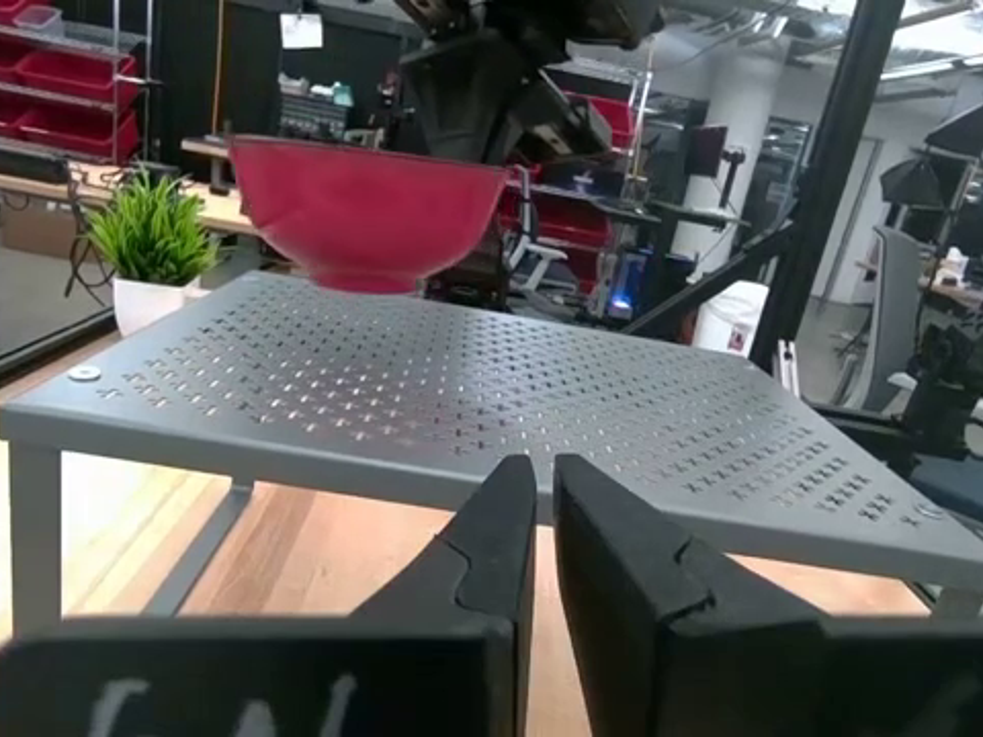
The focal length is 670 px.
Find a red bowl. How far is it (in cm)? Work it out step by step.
Location: (373, 215)
Edge pixels: (244, 205), (482, 236)
Apparent size = √((482 - 244)² + (236 - 205)²) = 240 px
Real size ≈ 8.9 cm
Depth = focal length · real size / apparent size = 670 · 8.9 / 240 = 24.8 cm
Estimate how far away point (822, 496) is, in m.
0.234
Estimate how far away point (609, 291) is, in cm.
355.8
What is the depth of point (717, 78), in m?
3.722
